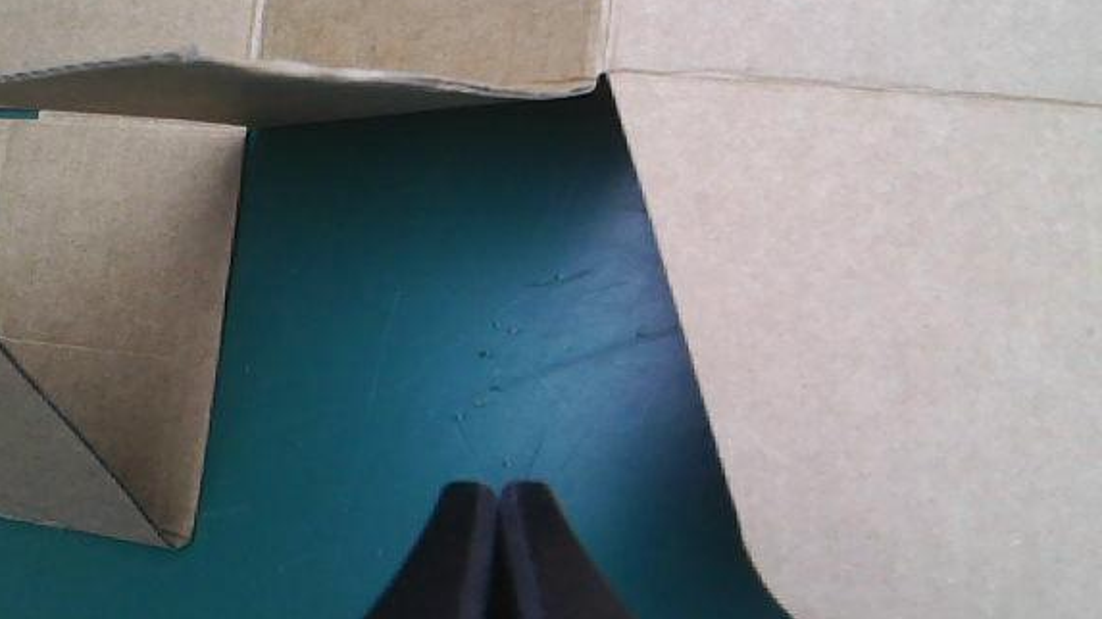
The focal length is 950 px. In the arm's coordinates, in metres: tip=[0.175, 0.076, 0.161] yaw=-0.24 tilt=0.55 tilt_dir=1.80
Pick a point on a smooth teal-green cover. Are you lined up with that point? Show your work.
Smooth teal-green cover: pixel (450, 298)
Going straight down, the gripper lands at: (603, 495)
Error right in the image ≈ -0.038 m
Error up in the image ≈ 0.046 m
Image right, in the arm's axes = (cos(yaw), sin(yaw)) = (cos(-0.24), sin(-0.24)) = (0.971, -0.238)
Image up, in the arm's axes = (-sin(yaw), cos(yaw)) = (0.238, 0.971)
Move = error right · image right + error up · image up = -0.038 · (0.971, -0.238) + 0.046 · (0.238, 0.971) = (-0.026, 0.054) m
Goal = tip + move = (0.175, 0.076) + (-0.026, 0.054) = (0.149, 0.130) m
Distance to move = √((-0.026)² + 0.054²) = 0.060 m
Lined up (within 0.02 m)? 0.060 ≥ 0.02, so no
